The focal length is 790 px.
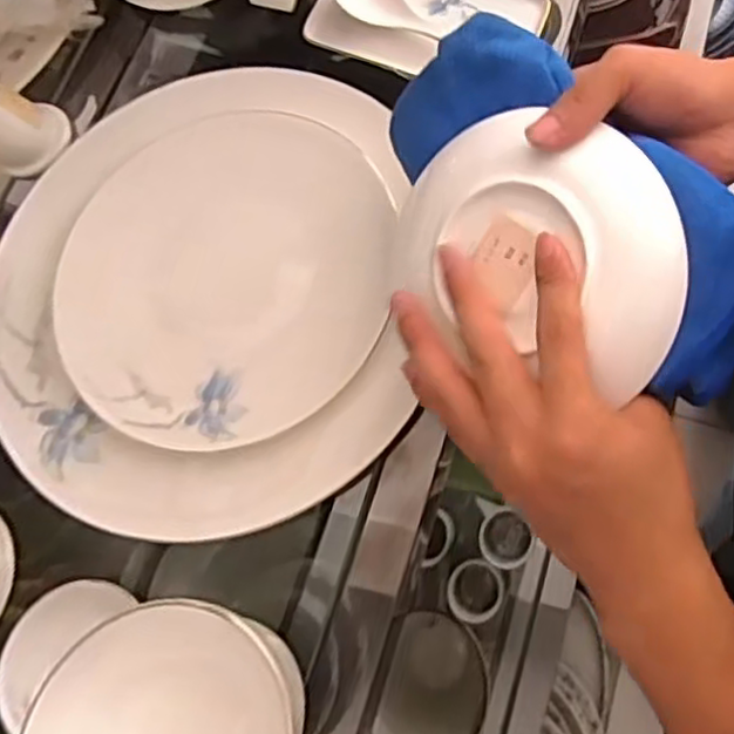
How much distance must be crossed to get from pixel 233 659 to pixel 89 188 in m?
0.285

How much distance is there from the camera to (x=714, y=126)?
1.062ft

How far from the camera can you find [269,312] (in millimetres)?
492

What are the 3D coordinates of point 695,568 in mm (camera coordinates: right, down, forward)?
(134, 80, 326)

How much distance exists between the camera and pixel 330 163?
0.486 metres

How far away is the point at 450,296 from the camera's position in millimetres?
338

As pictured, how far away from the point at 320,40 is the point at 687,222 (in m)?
0.300

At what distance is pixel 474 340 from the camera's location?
0.334 metres

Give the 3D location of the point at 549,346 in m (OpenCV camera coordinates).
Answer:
(0.073, -0.009, 0.313)

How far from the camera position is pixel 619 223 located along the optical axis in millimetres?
318

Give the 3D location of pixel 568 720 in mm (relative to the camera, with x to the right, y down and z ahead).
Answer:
(258, 413, 1060)

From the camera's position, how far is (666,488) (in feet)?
1.053

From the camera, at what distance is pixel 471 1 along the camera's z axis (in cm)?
48.7

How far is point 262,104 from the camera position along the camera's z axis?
496mm
